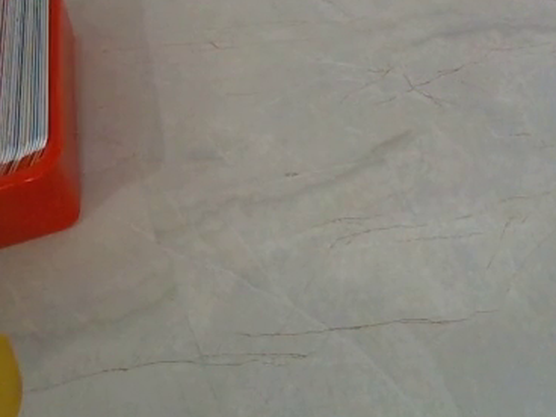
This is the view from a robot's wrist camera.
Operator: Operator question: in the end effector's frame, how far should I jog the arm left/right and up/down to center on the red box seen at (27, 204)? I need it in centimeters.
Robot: Left 8.6 cm / down 2.6 cm
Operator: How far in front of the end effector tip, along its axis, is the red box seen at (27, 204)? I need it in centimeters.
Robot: 8.6 cm
